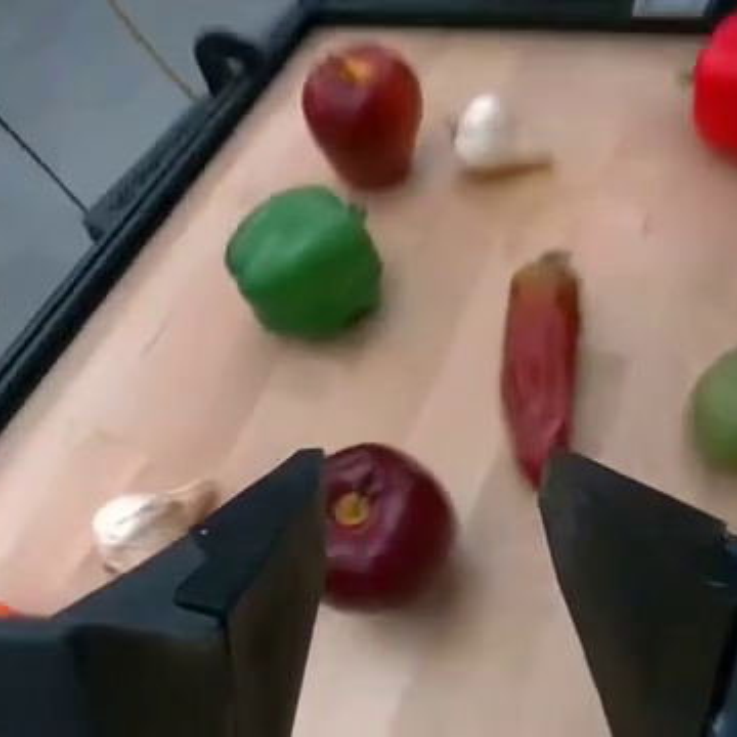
Prompt: How broad is the green pepper?
Options: 12.2 cm | 7.6 cm | 4.7 cm
Response: 7.6 cm

Prompt: How broad is the red chili at (543, 318)?
Options: 2.5 cm | 3.6 cm
Response: 3.6 cm

Prompt: How far does the dark red apple at (389, 504) lie from the point of view of this shot?
Options: 194.3 cm | 25.4 cm | 98.6 cm | 50.1 cm
Response: 25.4 cm

